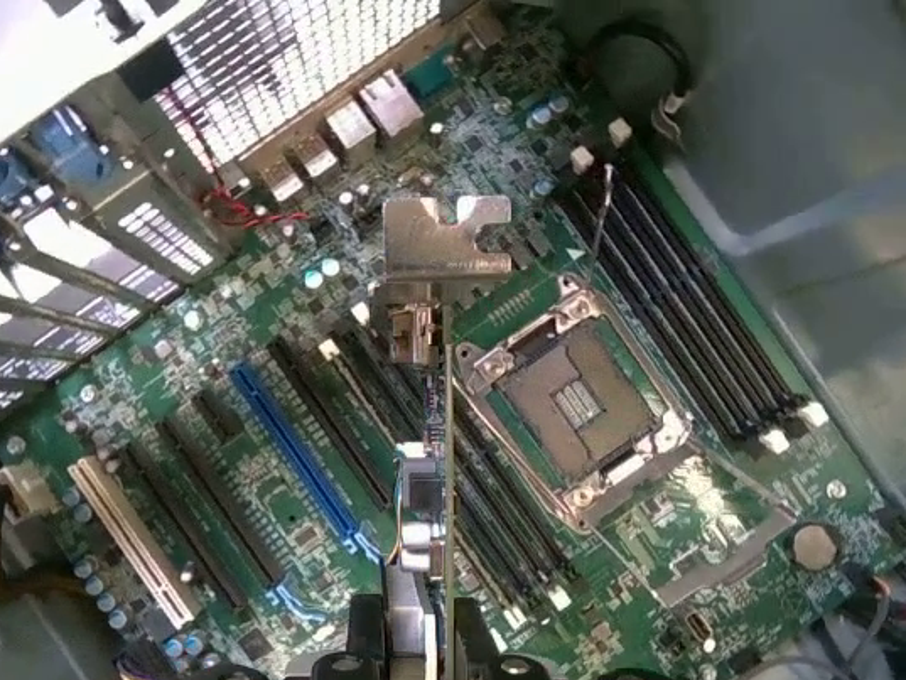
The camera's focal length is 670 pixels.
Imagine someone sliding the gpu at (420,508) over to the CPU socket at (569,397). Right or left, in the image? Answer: right
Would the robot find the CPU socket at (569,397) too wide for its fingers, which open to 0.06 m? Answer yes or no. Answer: yes
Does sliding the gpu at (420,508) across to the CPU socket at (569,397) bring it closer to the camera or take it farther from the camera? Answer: farther
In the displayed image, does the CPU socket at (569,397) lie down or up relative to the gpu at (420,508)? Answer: up
